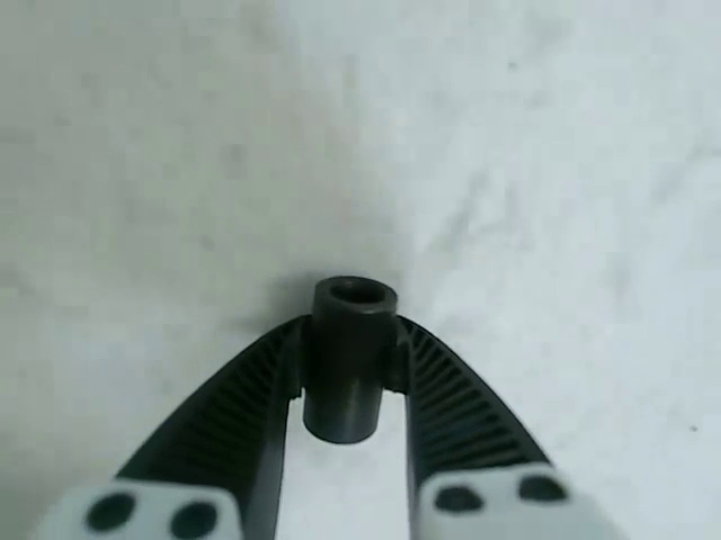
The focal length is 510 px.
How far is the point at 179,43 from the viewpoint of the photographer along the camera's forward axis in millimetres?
115

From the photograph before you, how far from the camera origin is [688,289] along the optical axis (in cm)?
14.1

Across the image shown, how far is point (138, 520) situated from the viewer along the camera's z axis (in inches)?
2.88

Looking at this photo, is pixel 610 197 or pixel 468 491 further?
pixel 610 197

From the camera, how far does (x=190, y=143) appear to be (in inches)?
4.88

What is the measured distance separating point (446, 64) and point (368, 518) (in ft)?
0.46

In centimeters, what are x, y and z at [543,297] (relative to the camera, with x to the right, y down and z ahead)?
(4.8, 0.8, 14.2)

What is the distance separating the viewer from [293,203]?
13.0cm

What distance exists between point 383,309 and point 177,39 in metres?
0.08

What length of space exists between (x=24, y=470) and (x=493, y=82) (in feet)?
0.58

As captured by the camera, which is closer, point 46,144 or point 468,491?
point 468,491

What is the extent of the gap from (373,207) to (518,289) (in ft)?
0.15

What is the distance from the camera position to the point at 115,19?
4.41 inches

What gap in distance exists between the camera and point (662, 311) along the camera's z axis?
144mm

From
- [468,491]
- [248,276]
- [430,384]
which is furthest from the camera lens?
[248,276]

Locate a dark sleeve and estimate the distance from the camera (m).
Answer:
[353,367], 0.121 m

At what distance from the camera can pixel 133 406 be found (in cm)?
15.2

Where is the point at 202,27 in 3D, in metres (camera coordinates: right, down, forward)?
(-0.037, -0.054, 0.114)
